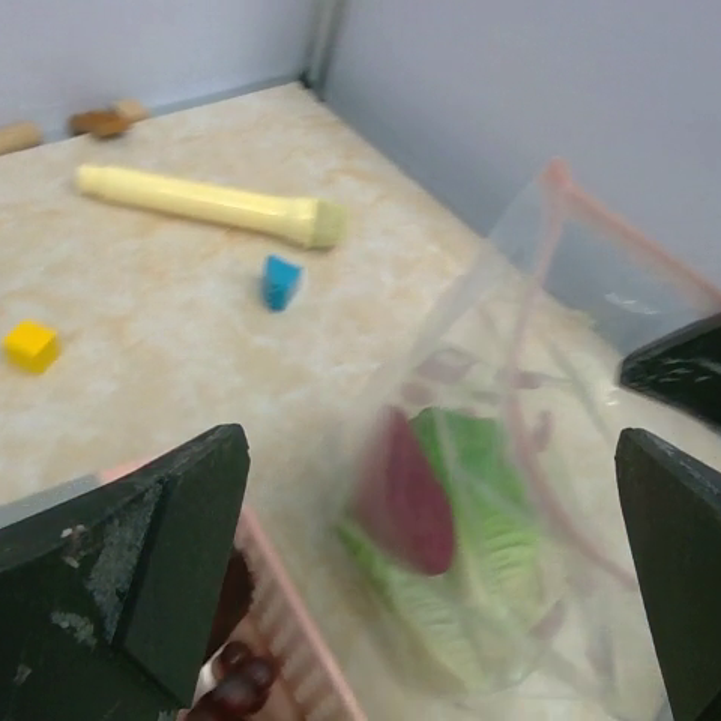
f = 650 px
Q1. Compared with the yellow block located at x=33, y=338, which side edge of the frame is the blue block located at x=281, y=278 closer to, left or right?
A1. right

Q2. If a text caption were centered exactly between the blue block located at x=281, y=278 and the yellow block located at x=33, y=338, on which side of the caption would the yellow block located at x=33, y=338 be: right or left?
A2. left

